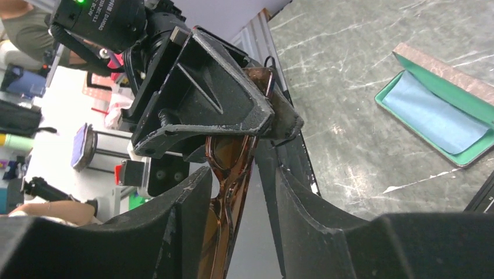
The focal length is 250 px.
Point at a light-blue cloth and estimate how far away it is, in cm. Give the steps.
Pixel: (451, 129)
Opposite edges: (393, 88), (473, 143)
Apparent span = √((473 - 393)² + (143 - 88)²) = 97 px
True span ≈ 13.5 cm
Distance from the camera = focal length · true span / apparent span = 250 · 13.5 / 97 = 34.8 cm
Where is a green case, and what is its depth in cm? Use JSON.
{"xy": [462, 100], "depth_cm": 31.6}
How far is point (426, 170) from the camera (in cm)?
36.2
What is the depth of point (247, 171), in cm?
14.4
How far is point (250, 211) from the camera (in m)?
0.551
